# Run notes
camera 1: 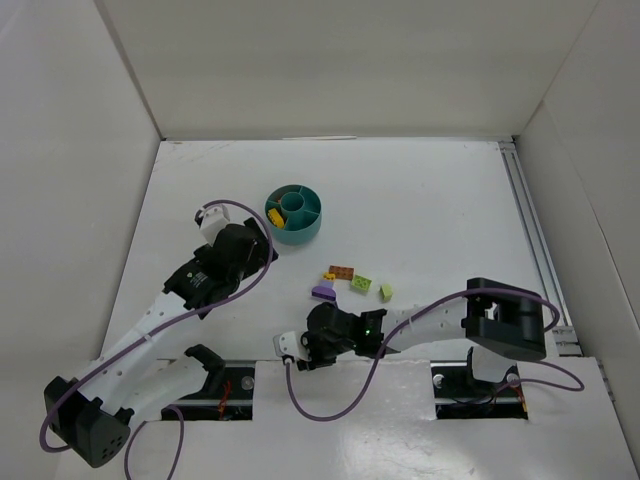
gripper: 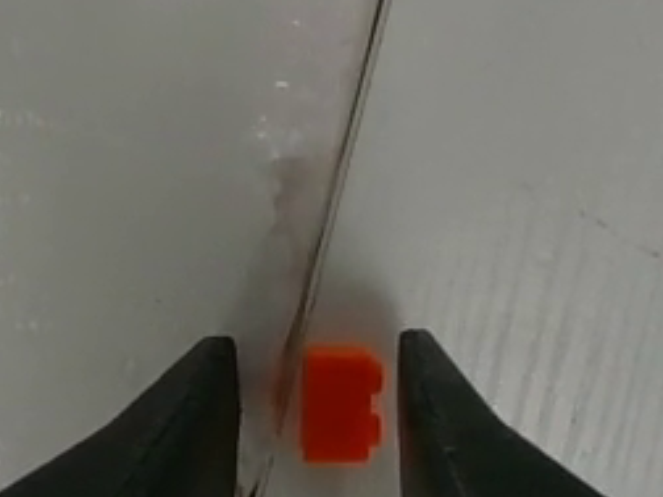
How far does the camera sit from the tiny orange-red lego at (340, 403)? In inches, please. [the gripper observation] 5.9
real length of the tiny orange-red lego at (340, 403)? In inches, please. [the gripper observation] 0.7
